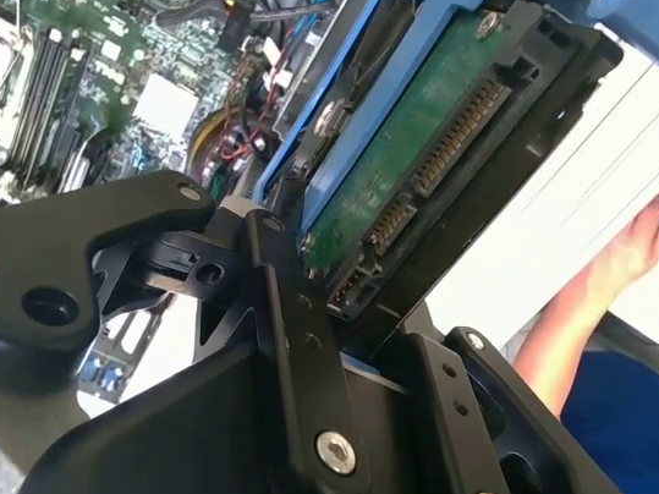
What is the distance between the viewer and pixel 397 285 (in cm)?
10.9

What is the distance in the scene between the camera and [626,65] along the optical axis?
17.30 inches

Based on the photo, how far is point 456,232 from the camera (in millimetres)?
102

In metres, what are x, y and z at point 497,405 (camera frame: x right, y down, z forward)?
(0.037, 0.035, 0.111)

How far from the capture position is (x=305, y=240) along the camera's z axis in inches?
5.19

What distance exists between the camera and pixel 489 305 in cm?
57.9

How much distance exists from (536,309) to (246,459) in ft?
1.918

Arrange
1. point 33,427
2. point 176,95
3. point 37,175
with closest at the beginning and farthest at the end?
1. point 33,427
2. point 176,95
3. point 37,175

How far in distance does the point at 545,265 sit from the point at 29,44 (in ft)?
1.836

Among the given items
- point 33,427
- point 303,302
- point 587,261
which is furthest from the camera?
point 587,261

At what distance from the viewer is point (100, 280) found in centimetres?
9.4

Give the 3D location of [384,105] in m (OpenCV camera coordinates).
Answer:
(0.013, -0.034, 0.117)

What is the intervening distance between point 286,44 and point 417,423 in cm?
32.6

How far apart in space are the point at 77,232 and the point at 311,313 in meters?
0.043

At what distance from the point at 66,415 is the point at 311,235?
0.256 ft

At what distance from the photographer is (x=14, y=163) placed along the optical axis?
1.476ft

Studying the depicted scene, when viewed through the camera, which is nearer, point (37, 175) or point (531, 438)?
point (531, 438)

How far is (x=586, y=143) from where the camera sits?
47.5cm

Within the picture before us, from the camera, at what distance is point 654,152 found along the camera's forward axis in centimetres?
47.6

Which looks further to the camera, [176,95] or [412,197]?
[176,95]

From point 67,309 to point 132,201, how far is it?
0.032m

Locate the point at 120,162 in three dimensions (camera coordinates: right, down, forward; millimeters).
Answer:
(-201, -82, 452)

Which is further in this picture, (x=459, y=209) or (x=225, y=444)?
(x=459, y=209)
